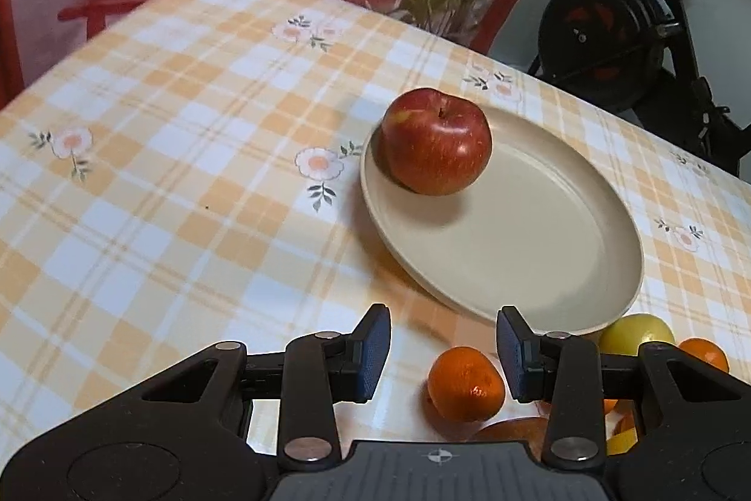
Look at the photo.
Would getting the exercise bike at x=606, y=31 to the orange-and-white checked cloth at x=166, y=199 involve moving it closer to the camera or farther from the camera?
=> closer
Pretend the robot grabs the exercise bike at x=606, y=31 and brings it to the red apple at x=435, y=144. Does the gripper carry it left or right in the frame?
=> left
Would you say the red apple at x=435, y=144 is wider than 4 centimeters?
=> yes
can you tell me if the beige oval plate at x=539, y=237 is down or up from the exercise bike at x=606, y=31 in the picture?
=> down
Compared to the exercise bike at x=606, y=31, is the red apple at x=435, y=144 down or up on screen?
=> down
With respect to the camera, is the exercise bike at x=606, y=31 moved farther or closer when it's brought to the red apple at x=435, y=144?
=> closer
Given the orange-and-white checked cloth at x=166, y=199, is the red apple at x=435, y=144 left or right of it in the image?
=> right
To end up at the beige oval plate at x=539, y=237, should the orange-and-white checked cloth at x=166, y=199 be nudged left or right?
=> right
